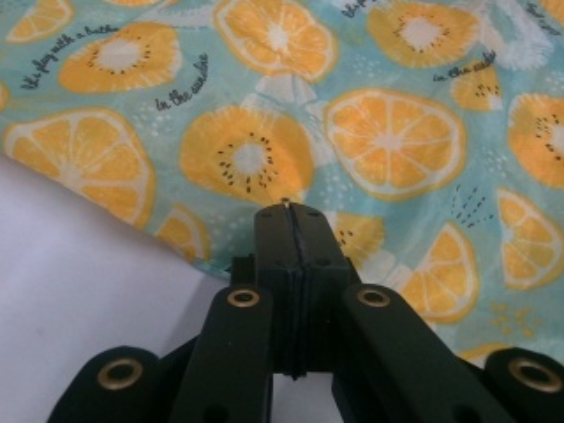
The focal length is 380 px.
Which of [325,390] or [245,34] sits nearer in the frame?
[325,390]

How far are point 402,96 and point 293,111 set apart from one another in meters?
0.044

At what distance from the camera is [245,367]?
5.4 centimetres

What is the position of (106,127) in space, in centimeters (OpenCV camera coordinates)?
(-5.9, -2.8, 12.3)

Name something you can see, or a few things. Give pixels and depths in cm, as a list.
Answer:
- fabric (408,133): 14.4 cm

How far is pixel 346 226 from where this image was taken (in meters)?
0.123

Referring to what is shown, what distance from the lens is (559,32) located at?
0.592 feet

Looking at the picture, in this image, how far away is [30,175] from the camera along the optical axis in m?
0.122

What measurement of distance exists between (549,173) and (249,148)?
105 millimetres

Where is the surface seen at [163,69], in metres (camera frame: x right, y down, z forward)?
(-0.046, -0.055, 0.144)

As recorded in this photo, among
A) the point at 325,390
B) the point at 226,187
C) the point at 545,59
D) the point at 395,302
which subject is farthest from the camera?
the point at 545,59

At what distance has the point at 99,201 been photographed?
111 millimetres

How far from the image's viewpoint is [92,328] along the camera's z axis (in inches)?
4.00

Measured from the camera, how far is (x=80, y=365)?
0.097 metres

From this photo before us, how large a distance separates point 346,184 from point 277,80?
52mm

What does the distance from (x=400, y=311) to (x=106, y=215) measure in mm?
92

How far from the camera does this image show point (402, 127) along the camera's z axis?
0.475 ft
